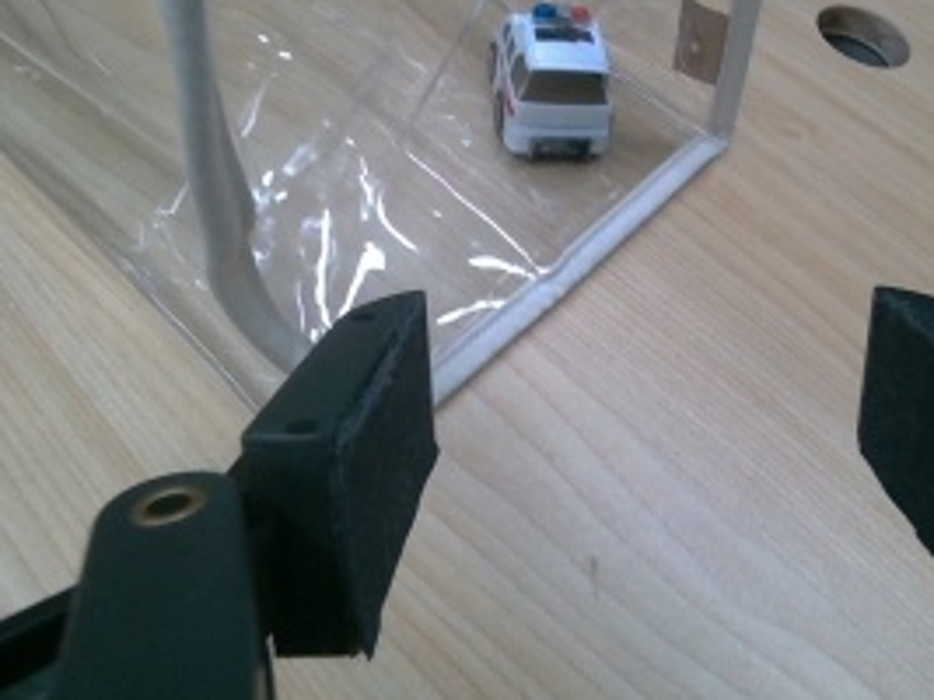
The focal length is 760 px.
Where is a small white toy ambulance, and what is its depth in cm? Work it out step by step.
Pixel: (547, 50)
Edge pixels: (550, 5), (550, 155)
Size in pixels = 155 - 5 = 150 px
True size: about 5.3 cm
Depth = focal length * true size / size in pixels = 760 * 5.3 / 150 = 26.9 cm
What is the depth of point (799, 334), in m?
0.260
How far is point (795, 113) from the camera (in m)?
0.328
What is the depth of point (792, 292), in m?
0.269
